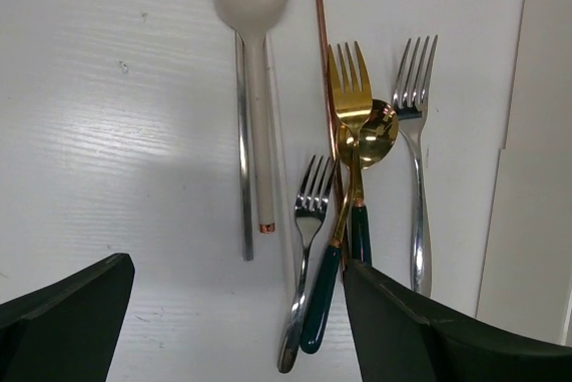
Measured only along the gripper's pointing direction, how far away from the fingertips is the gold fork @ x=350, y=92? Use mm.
141 millimetres
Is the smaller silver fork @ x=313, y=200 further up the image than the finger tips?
Yes
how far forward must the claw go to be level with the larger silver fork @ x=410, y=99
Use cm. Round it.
15 centimetres
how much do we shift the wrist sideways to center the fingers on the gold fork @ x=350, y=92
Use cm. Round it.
Right by 7 centimetres
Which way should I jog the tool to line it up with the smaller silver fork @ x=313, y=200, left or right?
Right
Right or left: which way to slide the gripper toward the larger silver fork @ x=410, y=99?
Right
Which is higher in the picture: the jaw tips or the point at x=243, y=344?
The jaw tips
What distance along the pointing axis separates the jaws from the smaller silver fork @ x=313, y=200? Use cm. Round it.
10 centimetres
